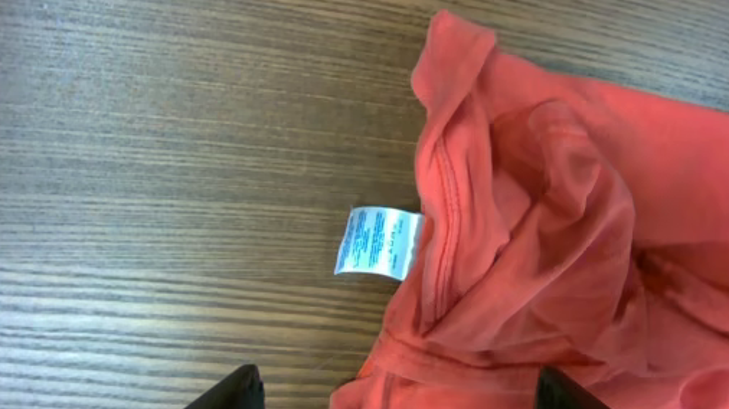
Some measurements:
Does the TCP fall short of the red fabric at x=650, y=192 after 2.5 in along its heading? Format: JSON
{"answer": true}
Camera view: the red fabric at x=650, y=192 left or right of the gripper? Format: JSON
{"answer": "right"}
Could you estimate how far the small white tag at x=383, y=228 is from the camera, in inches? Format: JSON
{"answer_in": 8.6}
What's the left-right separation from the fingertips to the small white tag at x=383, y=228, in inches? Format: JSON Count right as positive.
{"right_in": -0.3}
